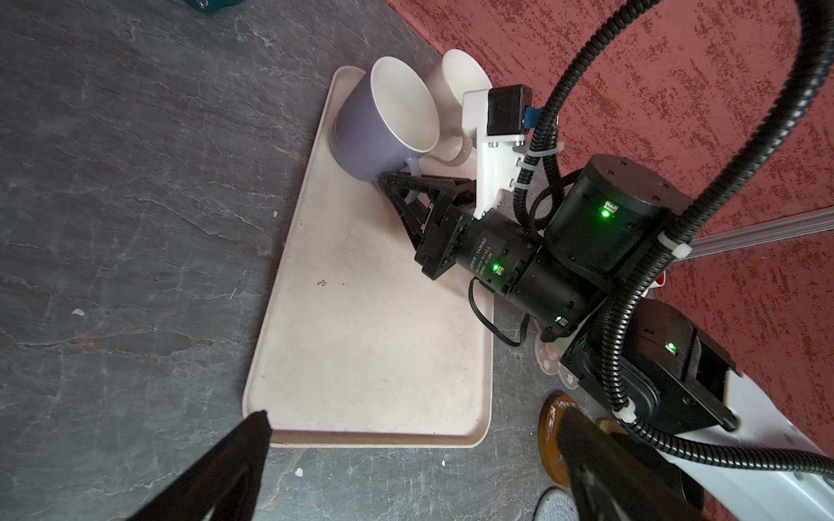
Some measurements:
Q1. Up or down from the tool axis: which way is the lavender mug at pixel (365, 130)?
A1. up

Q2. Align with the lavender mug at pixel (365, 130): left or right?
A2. left

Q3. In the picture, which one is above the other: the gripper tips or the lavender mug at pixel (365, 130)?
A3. the lavender mug at pixel (365, 130)

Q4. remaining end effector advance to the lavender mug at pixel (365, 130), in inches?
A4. 9.3

